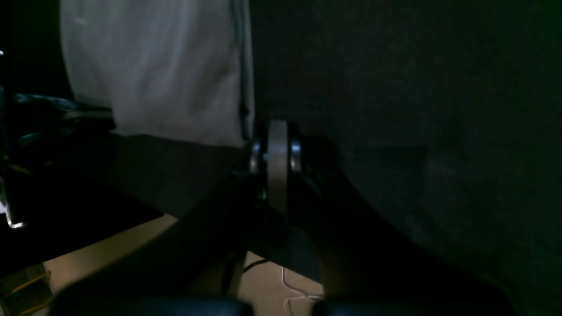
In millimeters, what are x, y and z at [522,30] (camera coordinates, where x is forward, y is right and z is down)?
(110, 113, -60)

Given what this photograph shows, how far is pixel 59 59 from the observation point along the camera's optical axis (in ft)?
0.864

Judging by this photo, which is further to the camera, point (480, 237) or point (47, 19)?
point (47, 19)

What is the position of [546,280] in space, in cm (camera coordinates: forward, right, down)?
(13.0, 14.8, 6.8)

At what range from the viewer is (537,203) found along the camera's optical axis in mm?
124

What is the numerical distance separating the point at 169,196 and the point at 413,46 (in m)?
0.240

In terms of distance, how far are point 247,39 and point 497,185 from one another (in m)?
0.175

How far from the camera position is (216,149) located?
204mm

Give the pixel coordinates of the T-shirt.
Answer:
[153,66]

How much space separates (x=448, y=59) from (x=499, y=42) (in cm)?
2.2

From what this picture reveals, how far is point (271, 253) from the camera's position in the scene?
0.207m

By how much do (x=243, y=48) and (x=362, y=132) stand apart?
9.8cm

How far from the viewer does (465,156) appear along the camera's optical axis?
132mm

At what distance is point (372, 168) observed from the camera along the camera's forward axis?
15.5cm

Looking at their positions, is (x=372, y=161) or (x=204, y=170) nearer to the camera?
(x=372, y=161)

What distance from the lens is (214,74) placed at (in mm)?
167

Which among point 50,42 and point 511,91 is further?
point 50,42

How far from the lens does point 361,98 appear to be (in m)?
0.147
